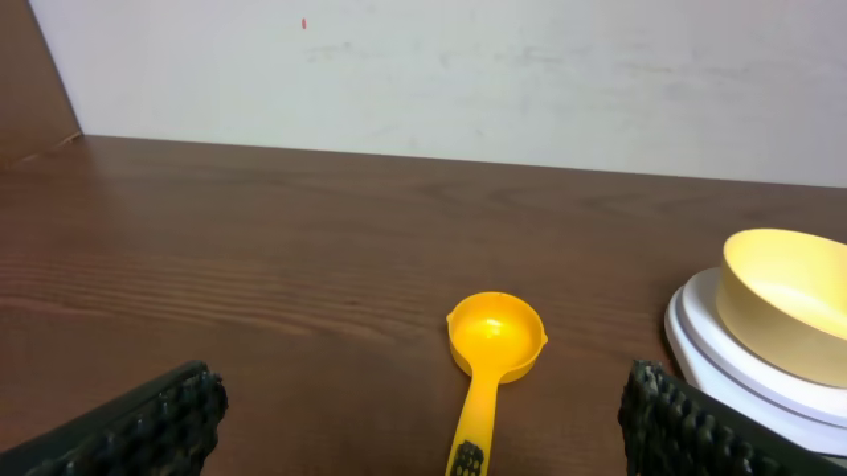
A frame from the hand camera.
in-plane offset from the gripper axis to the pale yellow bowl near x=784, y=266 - 263 millimetres to the right, 84 millimetres down
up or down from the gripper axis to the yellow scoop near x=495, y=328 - Down
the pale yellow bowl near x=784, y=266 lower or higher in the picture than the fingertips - Higher
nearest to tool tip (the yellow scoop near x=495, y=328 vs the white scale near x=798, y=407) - The yellow scoop
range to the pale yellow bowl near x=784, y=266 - 313 millimetres
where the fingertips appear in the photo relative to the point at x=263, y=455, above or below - Above
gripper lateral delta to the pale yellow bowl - 263 millimetres to the right
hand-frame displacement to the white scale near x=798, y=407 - 219 millimetres to the right, 127 millimetres down, 110 millimetres forward
